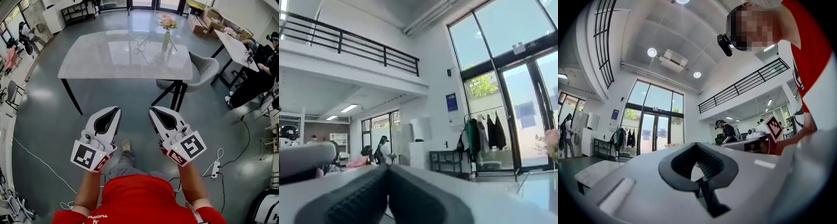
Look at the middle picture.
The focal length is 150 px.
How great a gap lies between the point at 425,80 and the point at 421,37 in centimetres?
160.4

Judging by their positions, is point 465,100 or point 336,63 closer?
point 336,63

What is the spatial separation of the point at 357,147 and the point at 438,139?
4.331 meters

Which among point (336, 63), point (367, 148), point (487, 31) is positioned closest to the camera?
point (336, 63)

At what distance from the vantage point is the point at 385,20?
419.0 centimetres

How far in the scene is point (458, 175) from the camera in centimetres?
352.7

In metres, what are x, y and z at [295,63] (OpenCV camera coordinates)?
(-2.177, -0.810, 2.002)

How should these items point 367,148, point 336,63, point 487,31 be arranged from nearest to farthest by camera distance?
point 336,63, point 487,31, point 367,148

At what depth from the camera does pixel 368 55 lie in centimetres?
360.2

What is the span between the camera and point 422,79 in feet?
14.190

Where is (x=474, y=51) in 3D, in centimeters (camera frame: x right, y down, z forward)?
(156.0, -159.8, 380.7)

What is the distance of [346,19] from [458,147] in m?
4.367

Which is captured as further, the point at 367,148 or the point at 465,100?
the point at 367,148

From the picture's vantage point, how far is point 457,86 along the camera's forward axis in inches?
150.99

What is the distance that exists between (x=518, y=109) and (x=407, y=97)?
10.548 ft

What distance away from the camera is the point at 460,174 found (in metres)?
3.558

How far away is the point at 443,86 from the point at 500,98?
146.9cm

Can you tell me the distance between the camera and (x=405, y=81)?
3.880 meters

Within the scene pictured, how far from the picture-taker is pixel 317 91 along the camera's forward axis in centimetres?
358.8

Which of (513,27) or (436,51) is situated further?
(436,51)

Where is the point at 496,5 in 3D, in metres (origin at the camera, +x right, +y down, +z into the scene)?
(2.254, -2.784, 3.342)

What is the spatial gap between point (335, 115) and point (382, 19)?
4230 mm

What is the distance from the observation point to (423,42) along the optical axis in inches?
181.64
